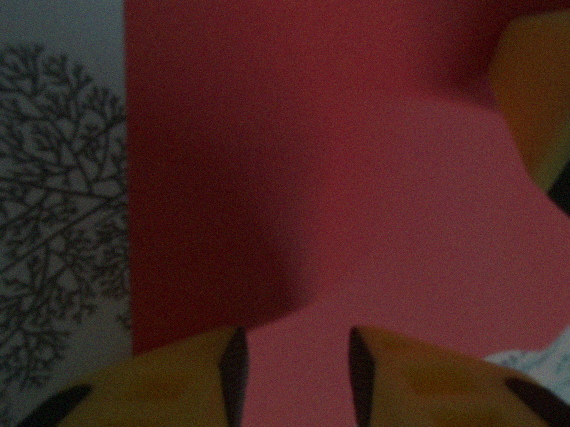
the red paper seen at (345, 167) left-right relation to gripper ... right
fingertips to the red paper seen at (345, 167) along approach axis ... 2 cm
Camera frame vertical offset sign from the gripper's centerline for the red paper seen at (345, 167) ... up
